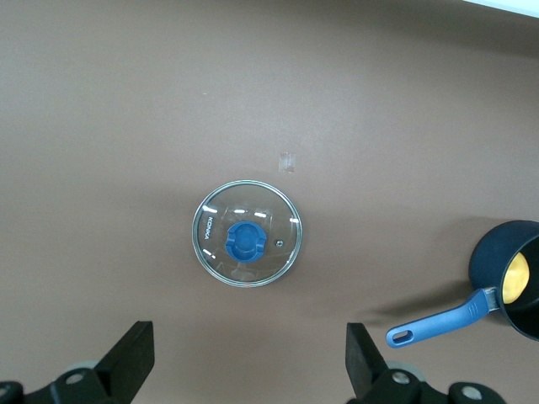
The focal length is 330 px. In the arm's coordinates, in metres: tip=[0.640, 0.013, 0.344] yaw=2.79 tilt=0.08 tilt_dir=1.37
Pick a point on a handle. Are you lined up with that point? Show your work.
Handle: at (446, 321)
Spot straight below the gripper: (262, 207)
Gap right in the image ≈ 0.250 m
Gap up in the image ≈ -0.146 m
Image right, in the arm's axes = (cos(yaw), sin(yaw)) = (cos(2.79), sin(2.79)) = (-0.939, 0.344)
Image up, in the arm's axes = (-sin(yaw), cos(yaw)) = (-0.344, -0.939)
Move = gap right × image right + gap up × image up = 0.250 × (-0.939, 0.344) + (-0.146) × (-0.344, -0.939) = (-0.185, 0.223) m
New position = tip + move = (0.640, 0.013) + (-0.185, 0.223) = (0.455, 0.236) m
Length of the move = √((-0.185)² + 0.223²) = 0.290 m
Lined up (within 0.02 m)? 0.290 ≥ 0.02, so no
